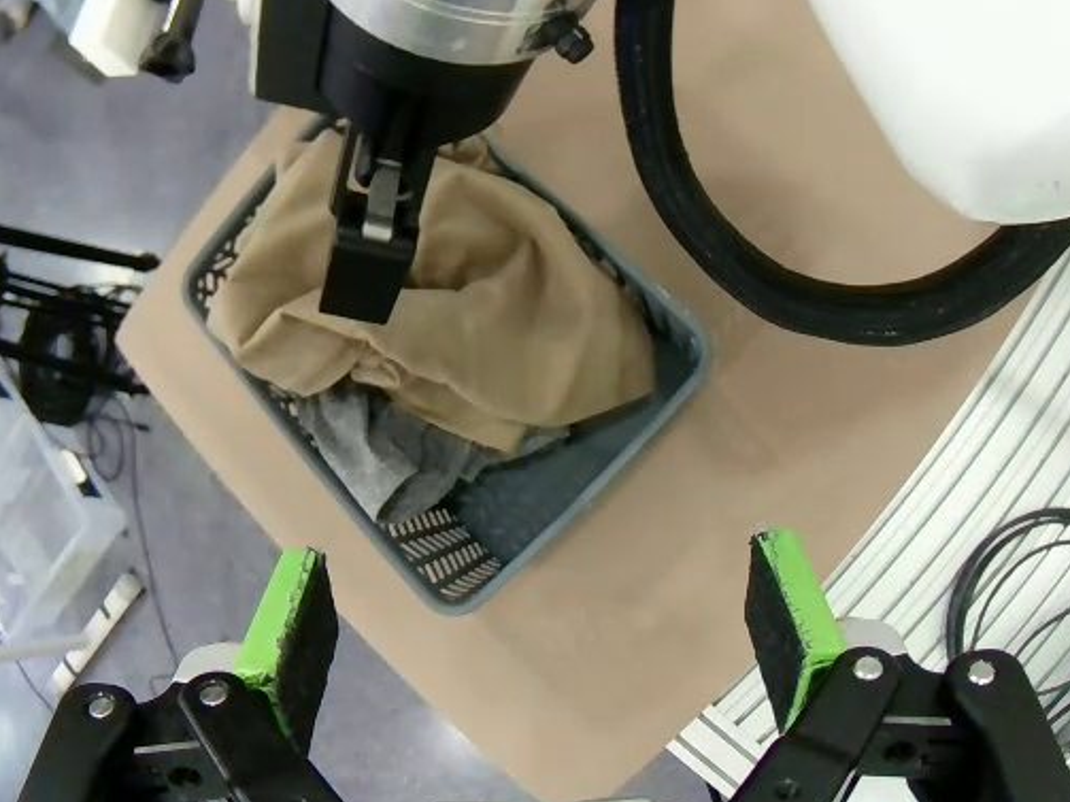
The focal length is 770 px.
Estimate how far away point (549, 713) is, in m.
0.514
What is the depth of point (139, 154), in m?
1.866
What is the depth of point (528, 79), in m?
0.603
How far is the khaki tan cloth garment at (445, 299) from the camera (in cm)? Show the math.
Actual size ≈ 14.3 cm
Endpoints: (414, 411), (482, 169)
Apparent size = √((482 − 414)² + (411 − 169)²) = 251 px
Depth = focal length × actual size / apparent size = 770 × 14.3 / 251 = 43.9 cm
